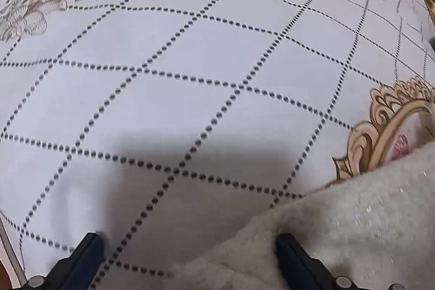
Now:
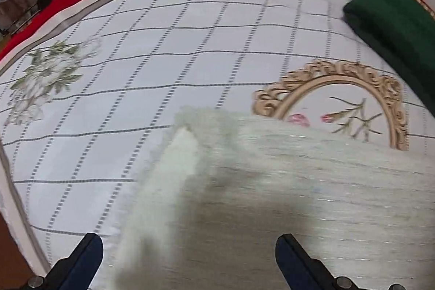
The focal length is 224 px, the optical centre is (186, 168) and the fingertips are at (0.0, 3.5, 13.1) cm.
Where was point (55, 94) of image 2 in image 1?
[75, 1]
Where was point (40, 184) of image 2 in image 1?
[17, 144]
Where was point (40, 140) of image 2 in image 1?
[33, 67]
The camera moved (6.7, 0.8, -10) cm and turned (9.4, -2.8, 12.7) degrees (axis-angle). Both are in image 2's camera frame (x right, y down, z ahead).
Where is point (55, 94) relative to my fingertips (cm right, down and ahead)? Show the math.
Match in image 1: (75, 1)
Lens distortion: too large to triangulate
Estimated depth: about 25.3 cm
Right of the camera: about -17.8 cm
Down from the camera: about -10.0 cm
Offset = (right, down, depth) - fingertips = (-17.8, -10.0, 25.3) - (0.0, 3.5, 13.1) = (-17.8, -13.5, 12.2) cm
Between the fingers? no
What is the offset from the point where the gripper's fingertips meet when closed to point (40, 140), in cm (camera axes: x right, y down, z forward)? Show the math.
Match in image 1: (33, 67)
Lens distortion: too large to triangulate
Estimated depth: about 23.6 cm
Right of the camera: about -18.4 cm
Down from the camera: about -3.5 cm
Offset = (right, down, depth) - fingertips = (-18.4, -3.5, 23.6) - (0.0, 3.5, 13.1) = (-18.4, -7.0, 10.5) cm
Between the fingers? no
